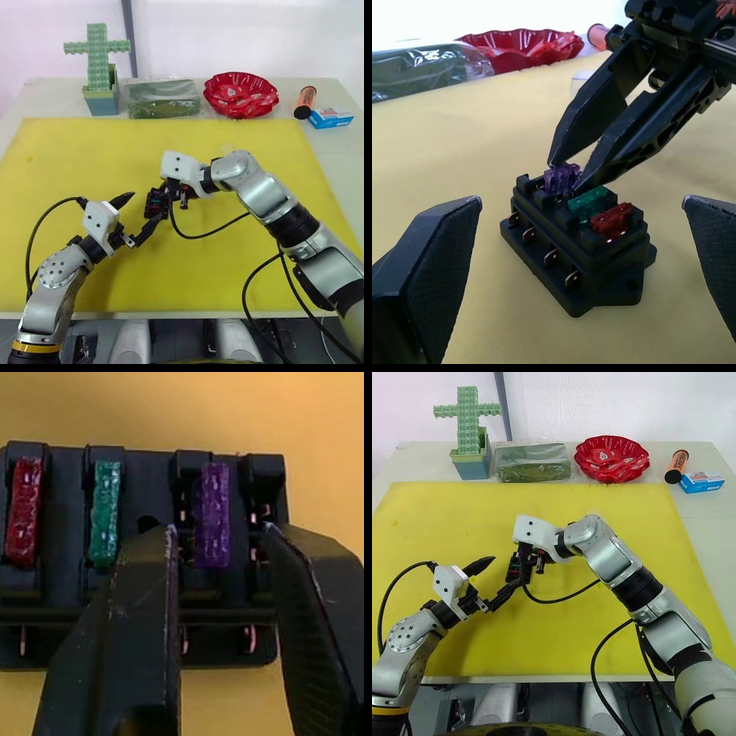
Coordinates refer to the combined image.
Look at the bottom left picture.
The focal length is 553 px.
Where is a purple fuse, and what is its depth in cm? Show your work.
Pixel: (212, 515)
Edges: (211, 463), (211, 566)
Apparent span = 566 - 463 = 103 px
Actual span ≈ 2.3 cm
Depth = focal length · actual span / apparent span = 553 · 2.3 / 103 = 12.3 cm
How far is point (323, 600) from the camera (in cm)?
7.1
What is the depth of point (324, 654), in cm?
6.5
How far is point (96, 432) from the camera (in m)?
0.142
